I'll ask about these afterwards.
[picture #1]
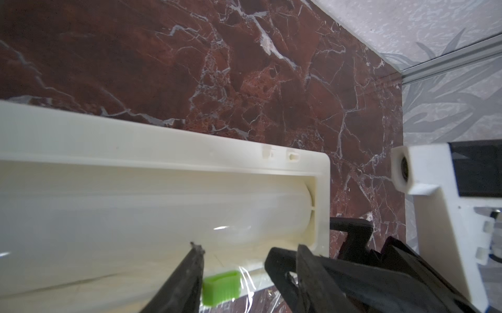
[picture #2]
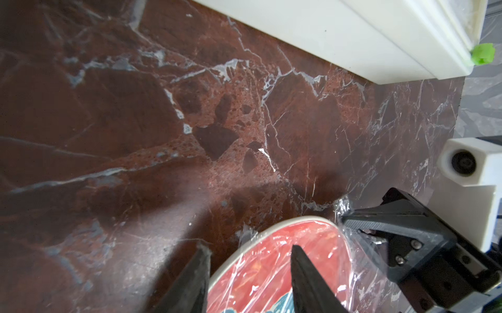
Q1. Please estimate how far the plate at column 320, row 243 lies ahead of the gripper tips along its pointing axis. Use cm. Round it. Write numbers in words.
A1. Five centimetres

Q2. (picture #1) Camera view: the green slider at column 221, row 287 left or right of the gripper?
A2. Left

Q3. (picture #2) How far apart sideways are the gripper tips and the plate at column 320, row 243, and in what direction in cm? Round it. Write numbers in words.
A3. Right: seven centimetres

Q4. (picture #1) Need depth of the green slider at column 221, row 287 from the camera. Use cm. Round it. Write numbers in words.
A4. Ten centimetres

